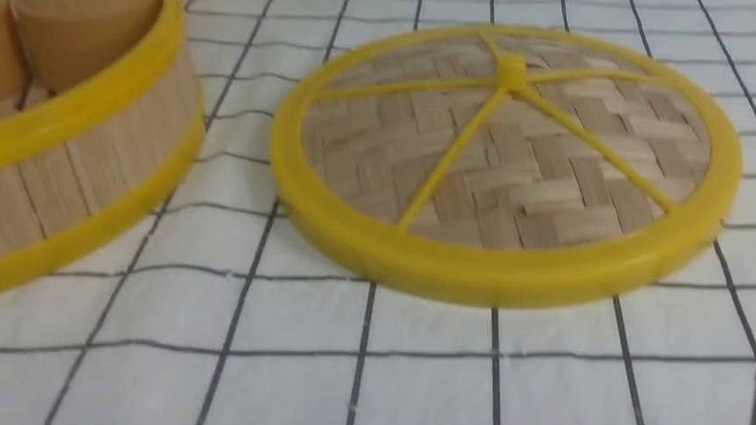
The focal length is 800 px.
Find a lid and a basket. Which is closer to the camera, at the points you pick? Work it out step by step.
Lid: pixel (504, 162), depth ≈ 34.1 cm
Basket: pixel (45, 170), depth ≈ 30.0 cm
Compare the depths: 30.0 < 34.1
Closer: basket
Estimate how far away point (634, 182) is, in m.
0.341
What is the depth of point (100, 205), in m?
0.325
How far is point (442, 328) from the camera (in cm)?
30.1
